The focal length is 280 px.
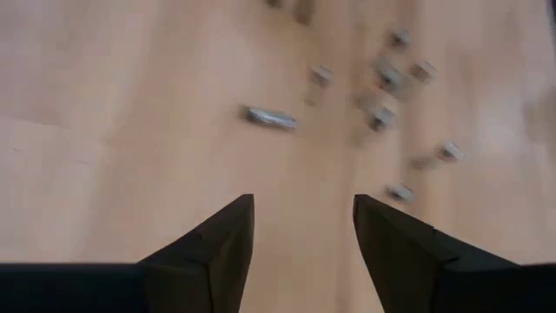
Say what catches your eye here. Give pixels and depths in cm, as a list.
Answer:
- batteries (389, 76): 26.4 cm

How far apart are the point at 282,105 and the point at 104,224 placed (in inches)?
6.33

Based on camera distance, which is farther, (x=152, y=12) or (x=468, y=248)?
(x=152, y=12)

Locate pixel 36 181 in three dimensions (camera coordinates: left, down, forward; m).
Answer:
(0.172, 0.015, 0.196)

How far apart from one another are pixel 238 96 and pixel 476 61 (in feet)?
0.808

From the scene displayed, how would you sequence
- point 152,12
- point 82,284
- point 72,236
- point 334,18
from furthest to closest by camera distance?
point 334,18 > point 152,12 > point 72,236 > point 82,284

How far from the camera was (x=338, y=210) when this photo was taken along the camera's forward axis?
0.728 feet

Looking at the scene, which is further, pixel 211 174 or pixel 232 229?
pixel 211 174

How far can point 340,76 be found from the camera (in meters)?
0.256

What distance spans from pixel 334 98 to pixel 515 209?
18.7cm

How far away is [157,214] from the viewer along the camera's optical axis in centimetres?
20.2

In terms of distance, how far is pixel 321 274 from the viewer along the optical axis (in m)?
0.206

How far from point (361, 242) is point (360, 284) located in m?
0.132

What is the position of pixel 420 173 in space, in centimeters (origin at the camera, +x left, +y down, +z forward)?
(-12.1, 1.2, 24.1)

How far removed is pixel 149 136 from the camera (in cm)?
21.6

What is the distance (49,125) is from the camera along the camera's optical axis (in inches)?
8.17

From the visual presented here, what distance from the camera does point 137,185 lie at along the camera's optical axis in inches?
8.07

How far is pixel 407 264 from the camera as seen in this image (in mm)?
70
